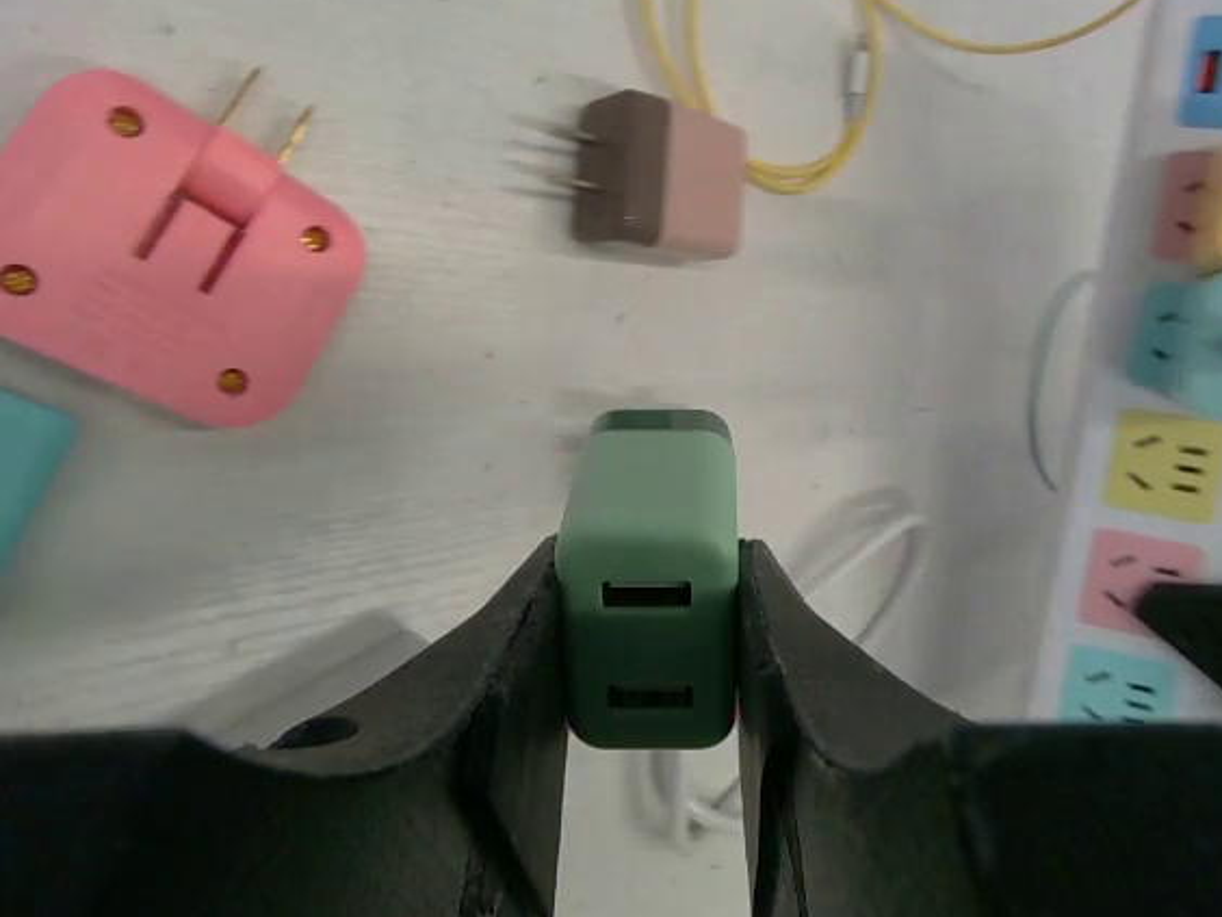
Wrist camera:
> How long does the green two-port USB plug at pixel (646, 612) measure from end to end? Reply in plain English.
close to 5.5cm
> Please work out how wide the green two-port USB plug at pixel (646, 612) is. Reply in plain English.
My estimate is 2.4cm.
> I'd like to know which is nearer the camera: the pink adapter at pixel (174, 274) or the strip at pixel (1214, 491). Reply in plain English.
The pink adapter is closer.
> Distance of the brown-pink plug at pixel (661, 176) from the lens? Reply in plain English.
The brown-pink plug at pixel (661, 176) sits about 23.0cm away.
